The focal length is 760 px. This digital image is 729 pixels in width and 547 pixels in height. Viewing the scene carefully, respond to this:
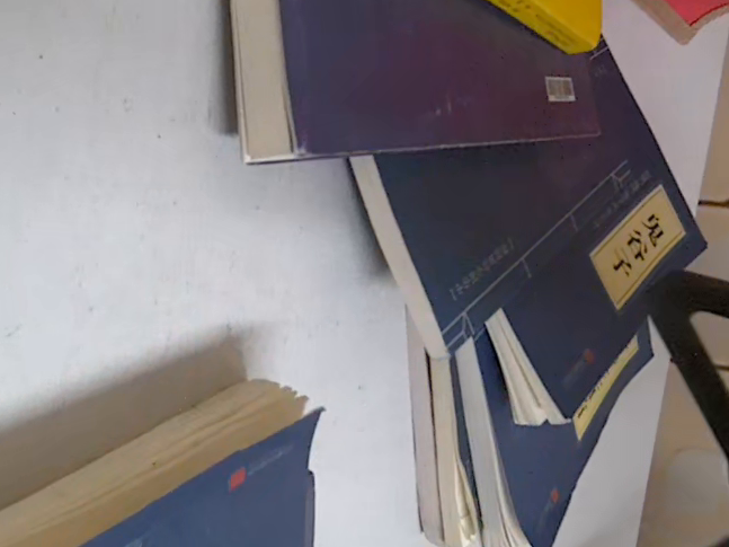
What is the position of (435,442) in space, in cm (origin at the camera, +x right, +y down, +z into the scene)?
(3.0, 7.5, 37.0)

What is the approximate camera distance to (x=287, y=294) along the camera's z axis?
280 millimetres

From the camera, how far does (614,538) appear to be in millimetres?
672

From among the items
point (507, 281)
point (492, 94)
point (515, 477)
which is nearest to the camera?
point (492, 94)

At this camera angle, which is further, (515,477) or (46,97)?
(515,477)

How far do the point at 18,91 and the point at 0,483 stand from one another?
98 mm

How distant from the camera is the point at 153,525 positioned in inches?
7.69

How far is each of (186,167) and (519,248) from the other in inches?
6.60

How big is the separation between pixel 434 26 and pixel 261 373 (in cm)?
13.2

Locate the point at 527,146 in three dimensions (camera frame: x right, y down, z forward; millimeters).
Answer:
(69, -53, 360)

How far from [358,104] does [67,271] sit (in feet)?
0.342

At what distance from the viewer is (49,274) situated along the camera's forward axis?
0.193 metres

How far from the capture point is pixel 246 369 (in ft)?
0.873

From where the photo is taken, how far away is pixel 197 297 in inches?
9.48

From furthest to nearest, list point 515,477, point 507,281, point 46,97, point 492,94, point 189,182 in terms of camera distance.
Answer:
point 515,477, point 507,281, point 492,94, point 189,182, point 46,97

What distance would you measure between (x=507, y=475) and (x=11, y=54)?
11.27 inches

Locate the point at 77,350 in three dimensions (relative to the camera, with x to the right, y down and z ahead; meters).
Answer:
(-0.083, 0.021, 0.204)

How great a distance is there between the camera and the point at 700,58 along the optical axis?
2.123 feet

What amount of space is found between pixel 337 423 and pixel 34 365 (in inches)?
5.96

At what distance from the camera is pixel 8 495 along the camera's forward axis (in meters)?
0.192

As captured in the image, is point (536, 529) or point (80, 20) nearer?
point (80, 20)

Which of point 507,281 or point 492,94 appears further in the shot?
point 507,281

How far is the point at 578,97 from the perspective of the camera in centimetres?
37.1
